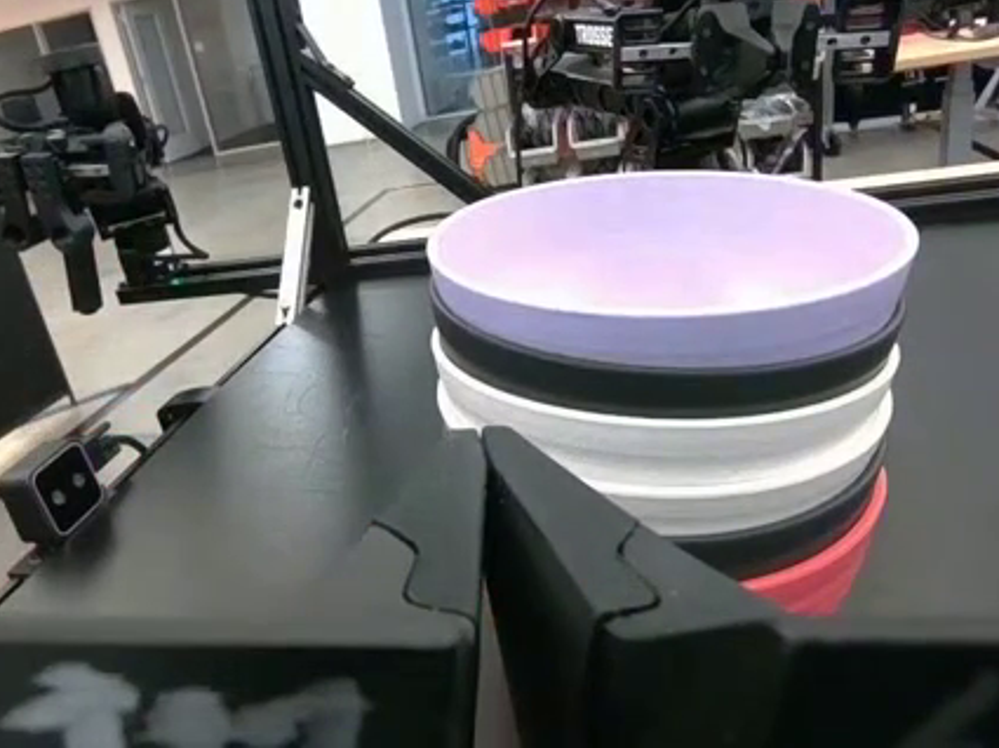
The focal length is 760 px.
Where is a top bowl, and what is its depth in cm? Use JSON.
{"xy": [673, 269], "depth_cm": 29.8}
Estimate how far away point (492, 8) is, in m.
2.15
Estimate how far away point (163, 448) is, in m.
0.51
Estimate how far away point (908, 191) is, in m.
0.66
